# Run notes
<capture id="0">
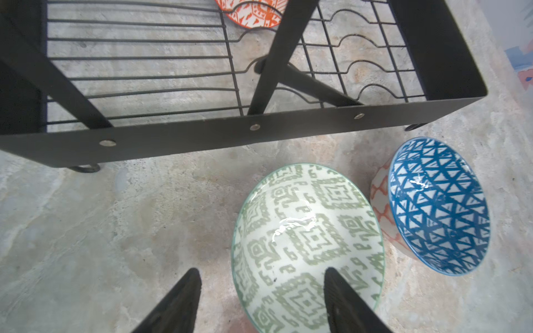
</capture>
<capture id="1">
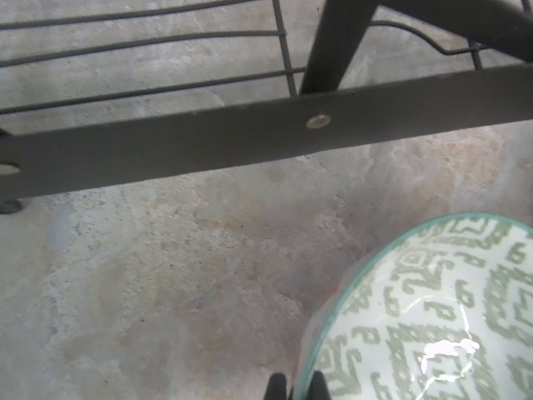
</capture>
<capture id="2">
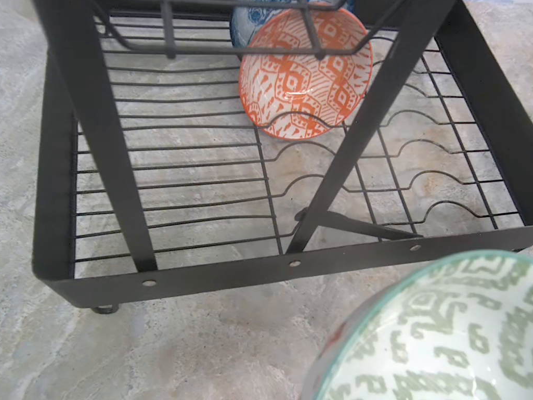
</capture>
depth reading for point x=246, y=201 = 324 millimeters
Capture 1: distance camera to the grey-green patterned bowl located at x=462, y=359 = 128 millimeters
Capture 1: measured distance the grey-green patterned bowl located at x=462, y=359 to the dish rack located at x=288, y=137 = 114 millimeters
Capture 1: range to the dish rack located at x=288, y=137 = 111 millimeters
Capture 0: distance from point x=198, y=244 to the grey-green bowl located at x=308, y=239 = 105 millimeters
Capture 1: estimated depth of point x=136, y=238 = 154 millimeters
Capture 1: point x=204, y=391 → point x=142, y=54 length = 153 millimeters
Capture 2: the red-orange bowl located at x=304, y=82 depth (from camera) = 335 millimeters
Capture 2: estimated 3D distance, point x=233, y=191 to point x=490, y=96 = 286 millimeters
